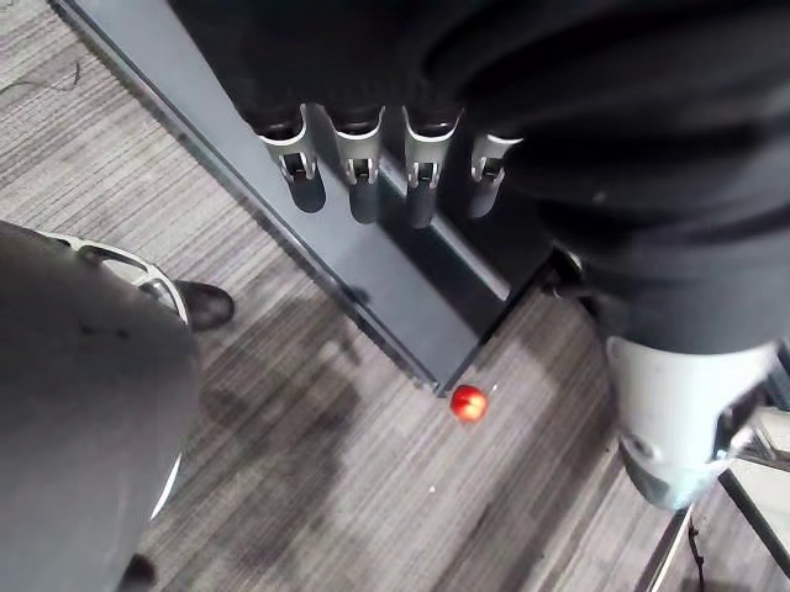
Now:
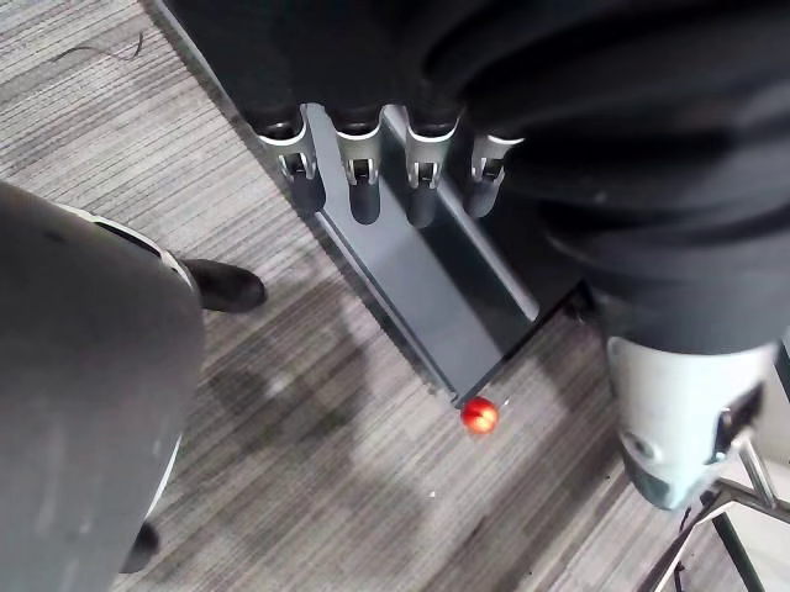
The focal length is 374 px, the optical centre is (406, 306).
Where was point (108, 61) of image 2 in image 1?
[47, 93]
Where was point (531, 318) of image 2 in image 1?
[503, 298]
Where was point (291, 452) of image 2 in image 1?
[282, 464]
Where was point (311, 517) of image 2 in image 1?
[310, 527]
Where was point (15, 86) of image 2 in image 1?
out of view
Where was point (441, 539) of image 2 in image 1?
[446, 533]
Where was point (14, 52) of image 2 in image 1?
out of view
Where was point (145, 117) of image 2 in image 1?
[90, 145]
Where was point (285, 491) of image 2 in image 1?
[280, 504]
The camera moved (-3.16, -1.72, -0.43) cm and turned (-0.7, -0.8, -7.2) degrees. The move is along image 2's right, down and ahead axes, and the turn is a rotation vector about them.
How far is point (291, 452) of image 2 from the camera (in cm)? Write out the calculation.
In image 1: (282, 464)
Lens distortion: small
With the camera's turn undone = (282, 464) rotated by (0.7, 0.8, 7.2) degrees = (270, 442)
Parallax in x = 270 - 291 = -21 px
Pixels from centre = 270 - 406 = -136 px
Depth = (focal length · move right - pixels from centre · move ahead) / parallax = (374 · (-3.16) - (-136) · (-0.43)) / (-21) = (-1181.84 - 58.48) / (-21) = -1240.32 / (-21) = 59.1 cm
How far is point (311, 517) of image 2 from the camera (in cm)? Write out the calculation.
In image 1: (310, 527)
Lens distortion: small
With the camera's turn undone = (310, 527) rotated by (0.7, 0.8, 7.2) degrees = (290, 507)
Parallax in x = 290 - 311 = -21 px
Pixels from centre = 290 - 406 = -116 px
Depth = (focal length · move right - pixels from centre · move ahead) / parallax = (374 · (-3.16) - (-116) · (-0.43)) / (-21) = (-1181.84 - 49.88) / (-21) = -1231.72 / (-21) = 58.7 cm
